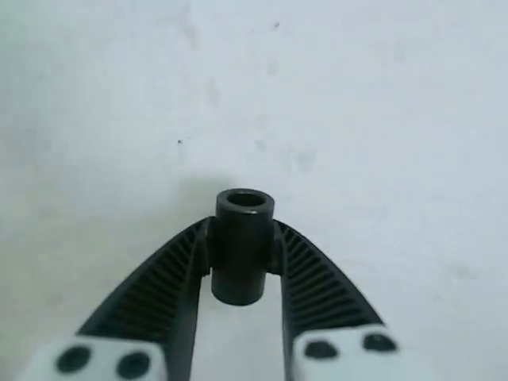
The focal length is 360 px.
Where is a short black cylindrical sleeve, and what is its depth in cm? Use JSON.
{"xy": [241, 252], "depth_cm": 12.3}
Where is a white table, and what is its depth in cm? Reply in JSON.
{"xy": [373, 95], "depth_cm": 14.8}
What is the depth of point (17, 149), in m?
0.145
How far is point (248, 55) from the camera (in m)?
0.141
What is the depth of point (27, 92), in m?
0.140
